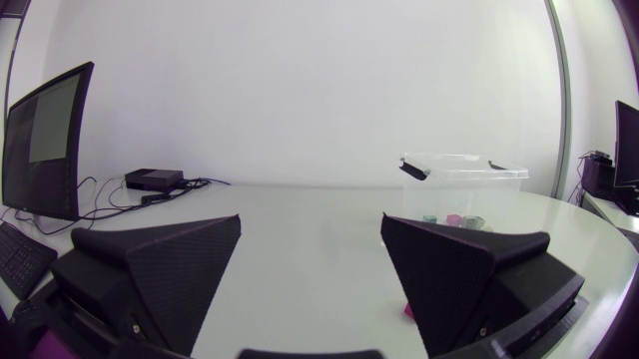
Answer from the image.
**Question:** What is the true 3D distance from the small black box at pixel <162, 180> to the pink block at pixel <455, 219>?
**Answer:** 85.4 centimeters

